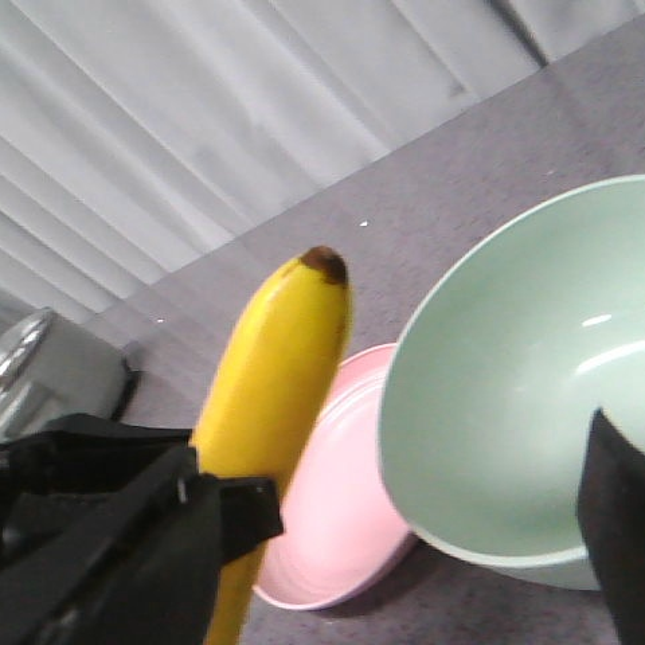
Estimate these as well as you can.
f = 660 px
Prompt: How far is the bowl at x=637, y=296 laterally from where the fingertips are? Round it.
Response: right 13 cm

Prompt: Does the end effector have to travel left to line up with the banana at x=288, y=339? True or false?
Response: true

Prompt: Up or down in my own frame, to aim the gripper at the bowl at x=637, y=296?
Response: down

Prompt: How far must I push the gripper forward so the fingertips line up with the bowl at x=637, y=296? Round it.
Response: 24 cm

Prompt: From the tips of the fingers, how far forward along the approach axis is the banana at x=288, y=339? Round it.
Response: 10 cm

